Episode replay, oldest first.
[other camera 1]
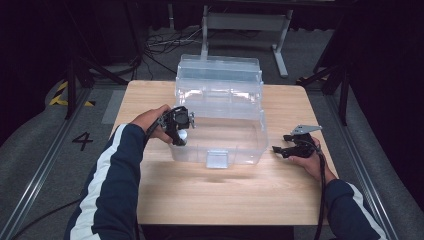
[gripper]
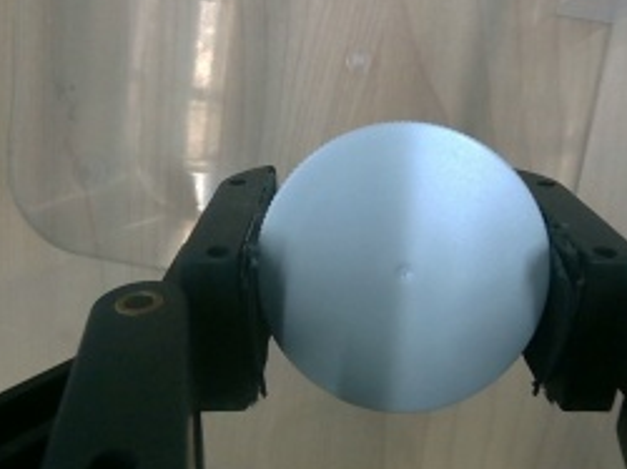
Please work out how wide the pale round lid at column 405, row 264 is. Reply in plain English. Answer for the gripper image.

roughly 4.6 cm

